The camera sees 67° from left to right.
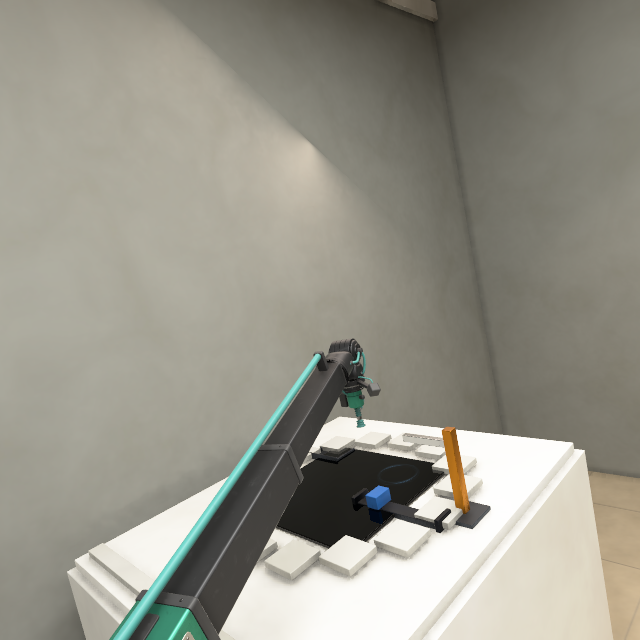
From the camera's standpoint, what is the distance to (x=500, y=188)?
2.90m

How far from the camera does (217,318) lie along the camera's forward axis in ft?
5.84

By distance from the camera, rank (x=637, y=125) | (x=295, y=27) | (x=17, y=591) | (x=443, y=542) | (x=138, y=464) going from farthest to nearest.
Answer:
(x=637, y=125) → (x=295, y=27) → (x=138, y=464) → (x=17, y=591) → (x=443, y=542)

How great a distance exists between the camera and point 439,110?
2.96m

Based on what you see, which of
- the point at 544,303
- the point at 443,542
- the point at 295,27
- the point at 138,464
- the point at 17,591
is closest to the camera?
the point at 443,542

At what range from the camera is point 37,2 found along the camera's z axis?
4.675 feet

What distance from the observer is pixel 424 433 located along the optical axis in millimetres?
1643

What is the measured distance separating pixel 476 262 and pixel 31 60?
254.5 centimetres

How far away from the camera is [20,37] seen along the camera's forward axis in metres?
1.39

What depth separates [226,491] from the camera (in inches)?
28.87

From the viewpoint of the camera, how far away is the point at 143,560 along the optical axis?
47.65 inches

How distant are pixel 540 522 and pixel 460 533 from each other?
0.23m

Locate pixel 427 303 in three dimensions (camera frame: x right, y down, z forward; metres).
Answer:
(0.608, -0.093, 2.734)

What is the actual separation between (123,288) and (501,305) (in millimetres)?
2336

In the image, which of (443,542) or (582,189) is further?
(582,189)

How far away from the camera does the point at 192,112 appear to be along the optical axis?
1.76m

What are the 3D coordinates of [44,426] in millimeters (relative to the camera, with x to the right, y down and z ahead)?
(-779, 301, 1368)

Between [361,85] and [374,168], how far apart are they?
417 mm

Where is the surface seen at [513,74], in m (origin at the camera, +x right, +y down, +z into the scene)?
(1.084, -1.375, 2.710)

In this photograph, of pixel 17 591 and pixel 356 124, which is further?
pixel 356 124

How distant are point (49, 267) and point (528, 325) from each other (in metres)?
2.60

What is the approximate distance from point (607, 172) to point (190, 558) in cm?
270.6

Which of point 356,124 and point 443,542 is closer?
point 443,542
